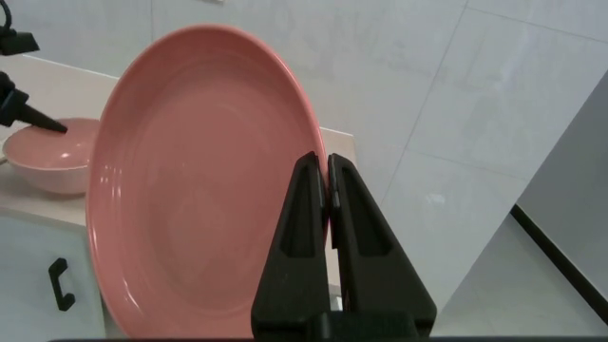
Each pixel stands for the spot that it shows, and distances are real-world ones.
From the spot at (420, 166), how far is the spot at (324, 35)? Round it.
In the real scene, the spot at (420, 166) and the spot at (324, 35) are separated by 50 centimetres, point to point.
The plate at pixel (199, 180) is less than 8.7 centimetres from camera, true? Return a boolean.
False
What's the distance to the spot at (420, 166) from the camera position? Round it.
The distance between the lens and the spot at (420, 166) is 99 centimetres.
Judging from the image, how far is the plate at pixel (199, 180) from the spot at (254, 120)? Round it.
A string stretched from the plate at pixel (199, 180) to the spot at (254, 120) would measure 5 centimetres.
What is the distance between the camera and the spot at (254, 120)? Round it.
The distance between the lens and the spot at (254, 120) is 15 centimetres.
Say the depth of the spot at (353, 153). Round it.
Relative to the camera, the spot at (353, 153) sits at a depth of 78 centimetres.
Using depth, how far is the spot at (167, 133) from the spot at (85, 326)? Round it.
Straight-line distance, the spot at (167, 133) to the spot at (85, 326): 58 centimetres.
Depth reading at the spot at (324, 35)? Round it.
The spot at (324, 35) is at a depth of 83 centimetres.
